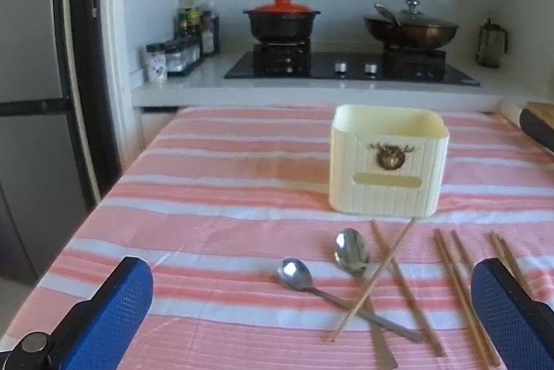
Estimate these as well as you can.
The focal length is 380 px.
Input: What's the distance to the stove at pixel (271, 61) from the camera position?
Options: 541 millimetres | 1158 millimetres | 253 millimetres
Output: 1158 millimetres
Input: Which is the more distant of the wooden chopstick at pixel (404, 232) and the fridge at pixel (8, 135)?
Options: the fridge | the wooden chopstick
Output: the fridge
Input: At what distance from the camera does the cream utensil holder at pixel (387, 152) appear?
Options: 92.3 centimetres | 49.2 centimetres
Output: 49.2 centimetres
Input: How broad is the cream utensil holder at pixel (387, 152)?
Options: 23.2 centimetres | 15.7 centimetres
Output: 15.7 centimetres
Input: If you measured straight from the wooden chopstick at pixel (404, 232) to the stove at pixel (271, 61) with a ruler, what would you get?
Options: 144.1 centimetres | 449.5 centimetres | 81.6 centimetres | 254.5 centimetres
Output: 81.6 centimetres
